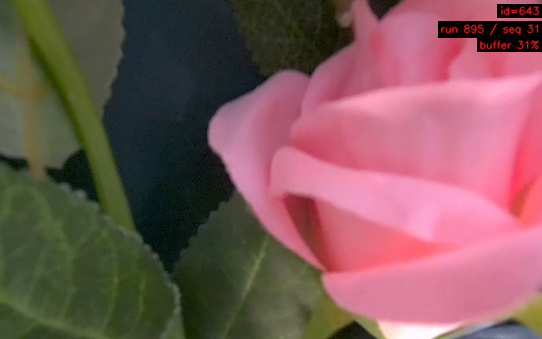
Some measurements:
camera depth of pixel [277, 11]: 3.0 inches.
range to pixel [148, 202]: 3.0 inches.
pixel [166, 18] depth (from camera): 2.7 inches.
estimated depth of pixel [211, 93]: 3.1 inches.
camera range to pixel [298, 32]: 3.1 inches.
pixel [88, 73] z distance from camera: 2.5 inches.
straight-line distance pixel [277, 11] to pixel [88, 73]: 1.4 inches.
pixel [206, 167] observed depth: 3.2 inches.
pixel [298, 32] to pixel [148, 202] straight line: 1.7 inches.
